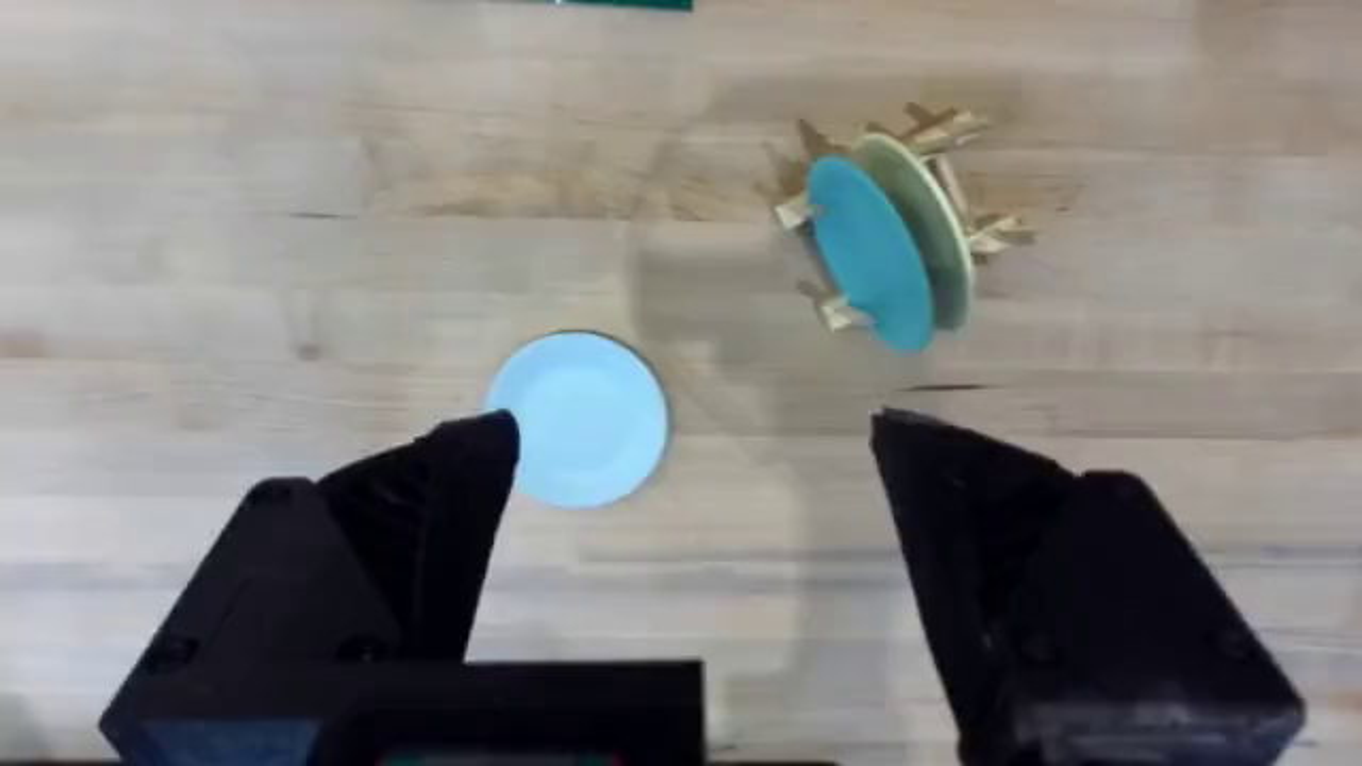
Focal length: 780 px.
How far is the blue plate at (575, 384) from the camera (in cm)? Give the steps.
Real span ≈ 11.2 cm
Edge pixels: (551, 336), (611, 500)
Span in pixels = √((611 - 551)² + (500 - 336)²) = 175 px
Distance = focal length · real span / span in pixels = 780 · 11.2 / 175 = 49.9 cm
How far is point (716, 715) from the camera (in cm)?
54.8
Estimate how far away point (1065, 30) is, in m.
0.455
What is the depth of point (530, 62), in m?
0.452
